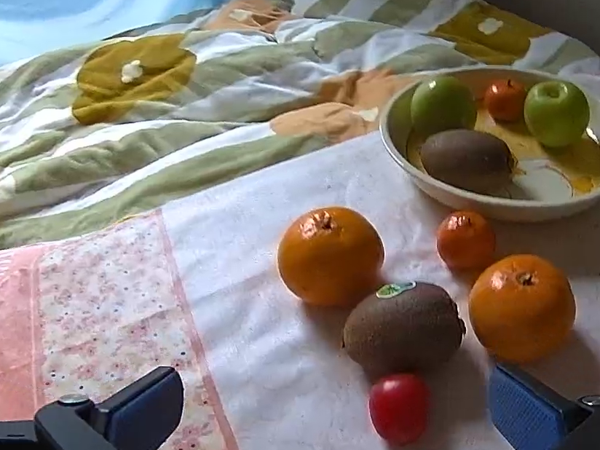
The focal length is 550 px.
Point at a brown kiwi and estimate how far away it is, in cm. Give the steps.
Position in the image: (408, 328)
Edge pixels: (344, 332), (463, 325)
Span in the image = √((463 − 344)² + (332 − 325)²) = 119 px
Real span ≈ 6.3 cm
Depth = focal length × real span / span in the image = 550 × 6.3 / 119 = 29.1 cm
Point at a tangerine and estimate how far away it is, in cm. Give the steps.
Position in the image: (330, 252)
Edge pixels: (277, 253), (383, 259)
Span in the image = √((383 − 277)² + (259 − 253)²) = 106 px
Real span ≈ 6.1 cm
Depth = focal length × real span / span in the image = 550 × 6.1 / 106 = 31.7 cm
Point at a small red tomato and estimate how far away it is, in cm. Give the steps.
Position in the image: (400, 400)
Edge pixels: (399, 373), (399, 445)
Span in the image = 445 − 373 = 72 px
Real span ≈ 3.5 cm
Depth = focal length × real span / span in the image = 550 × 3.5 / 72 = 26.7 cm
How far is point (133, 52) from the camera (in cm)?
96.7
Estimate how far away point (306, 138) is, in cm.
76.0
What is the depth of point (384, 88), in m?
0.853
